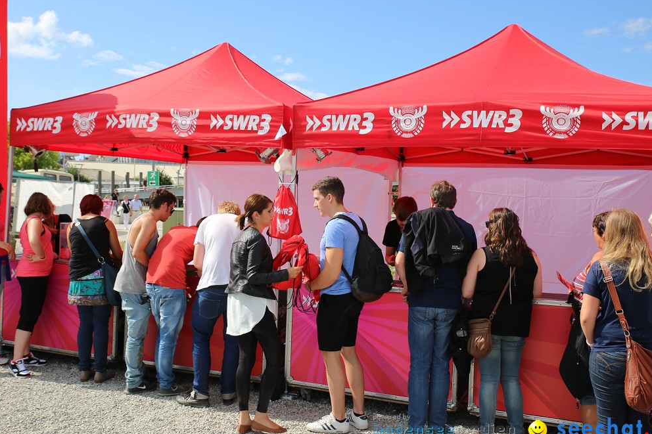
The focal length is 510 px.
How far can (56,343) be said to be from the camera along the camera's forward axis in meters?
4.50

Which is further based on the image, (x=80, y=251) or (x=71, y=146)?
(x=71, y=146)

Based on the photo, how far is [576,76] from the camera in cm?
390

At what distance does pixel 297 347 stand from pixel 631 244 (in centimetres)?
234

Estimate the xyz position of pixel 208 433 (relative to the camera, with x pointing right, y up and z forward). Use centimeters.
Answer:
(-74, -136, 324)

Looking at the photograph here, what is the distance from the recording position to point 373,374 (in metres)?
3.69

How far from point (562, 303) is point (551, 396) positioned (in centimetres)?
61

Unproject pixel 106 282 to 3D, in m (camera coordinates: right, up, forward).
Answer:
(-1.71, -0.51, 4.00)

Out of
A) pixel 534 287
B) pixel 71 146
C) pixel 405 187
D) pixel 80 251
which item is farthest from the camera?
pixel 405 187

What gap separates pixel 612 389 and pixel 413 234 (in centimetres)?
129

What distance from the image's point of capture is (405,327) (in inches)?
141

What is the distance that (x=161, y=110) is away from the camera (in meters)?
4.17

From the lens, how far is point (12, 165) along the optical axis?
4736 millimetres

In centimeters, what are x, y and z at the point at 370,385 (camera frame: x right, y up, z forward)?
(32, -121, 370)

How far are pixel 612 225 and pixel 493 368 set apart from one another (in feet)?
3.54

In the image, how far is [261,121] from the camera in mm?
3864

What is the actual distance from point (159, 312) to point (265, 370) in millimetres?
1132

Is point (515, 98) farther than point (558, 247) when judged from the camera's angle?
No

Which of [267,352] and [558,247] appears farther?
[558,247]

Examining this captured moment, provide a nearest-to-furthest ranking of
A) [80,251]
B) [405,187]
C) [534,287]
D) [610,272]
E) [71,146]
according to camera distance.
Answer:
[610,272], [534,287], [80,251], [71,146], [405,187]

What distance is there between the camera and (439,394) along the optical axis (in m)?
3.12

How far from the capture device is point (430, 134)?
356 cm

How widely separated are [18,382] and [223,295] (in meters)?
1.91
